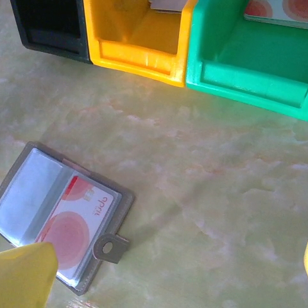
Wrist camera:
gripper pushed 40 centimetres where it points... still short of the open grey holder located at 32,192? (yes/no)

no

So is the open grey holder located at 32,192 left of the fingers, or right of them?

left

